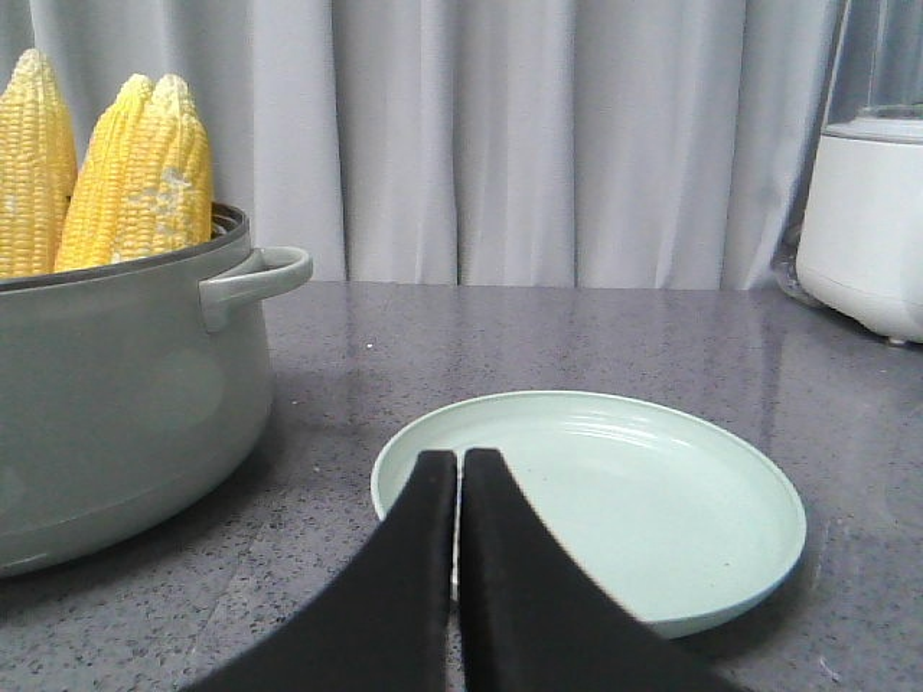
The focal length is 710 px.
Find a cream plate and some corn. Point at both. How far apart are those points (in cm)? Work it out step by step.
Cream plate: at (681, 519), depth ≈ 34.5 cm
Corn: at (142, 193), depth ≈ 37.6 cm
Offset across the image ≈ 31.7 cm
Depth offset = 37.6 − 34.5 = 3.1 cm
Straight-line distance = √(offset across the image² + depth offset²) = √(31.7² + 3.1²) = 31.9 cm
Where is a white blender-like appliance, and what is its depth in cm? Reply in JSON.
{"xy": [860, 248], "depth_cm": 60.4}
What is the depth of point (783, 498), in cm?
33.1
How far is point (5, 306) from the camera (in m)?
0.262
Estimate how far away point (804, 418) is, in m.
0.476
